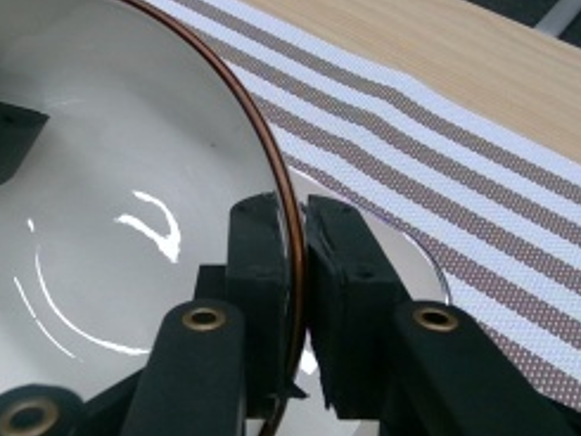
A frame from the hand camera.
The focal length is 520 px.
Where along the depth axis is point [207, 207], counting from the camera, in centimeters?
12.1 centimeters
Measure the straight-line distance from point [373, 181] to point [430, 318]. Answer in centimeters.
15.0 centimeters
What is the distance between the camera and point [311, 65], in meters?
0.259 meters
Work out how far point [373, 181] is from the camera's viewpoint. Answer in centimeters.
21.8 centimeters
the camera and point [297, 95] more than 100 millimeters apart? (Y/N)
Y
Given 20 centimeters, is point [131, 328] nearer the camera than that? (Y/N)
Y
